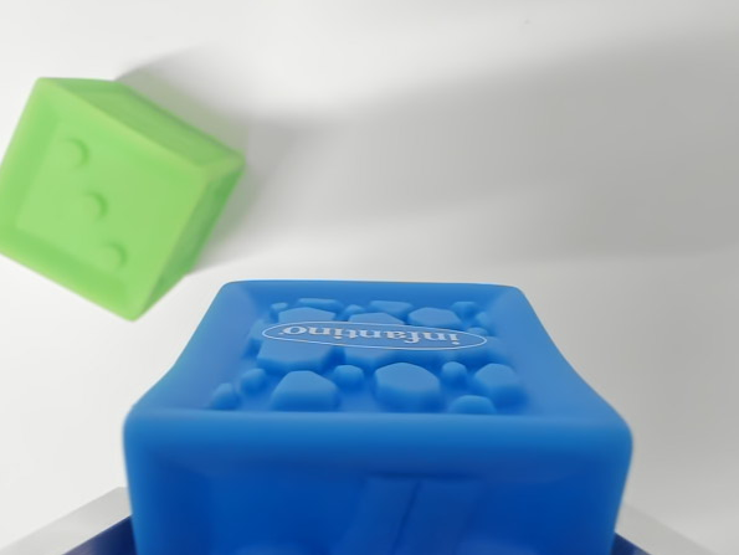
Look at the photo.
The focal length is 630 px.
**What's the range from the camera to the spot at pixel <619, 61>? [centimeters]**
22.1 centimeters

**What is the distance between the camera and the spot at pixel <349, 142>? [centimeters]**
23.1 centimeters

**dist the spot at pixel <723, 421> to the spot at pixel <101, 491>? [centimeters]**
26.3 centimeters

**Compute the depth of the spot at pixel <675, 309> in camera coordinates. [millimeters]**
245 millimeters

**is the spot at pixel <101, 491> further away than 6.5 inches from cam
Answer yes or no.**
yes

